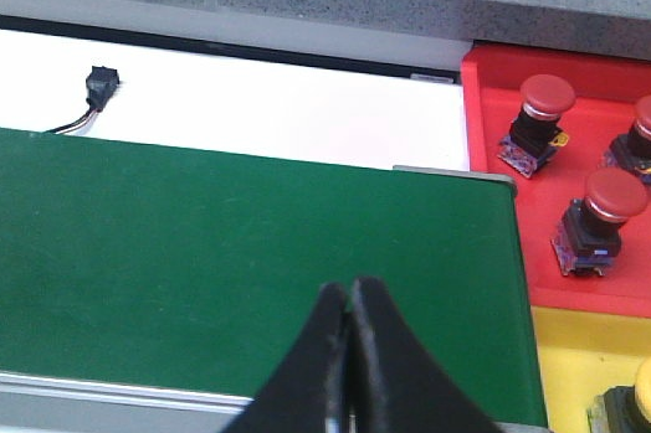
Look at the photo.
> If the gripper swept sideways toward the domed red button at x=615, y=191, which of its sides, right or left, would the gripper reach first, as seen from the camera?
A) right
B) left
B
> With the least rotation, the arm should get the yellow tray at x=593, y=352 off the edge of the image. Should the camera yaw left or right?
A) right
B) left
B
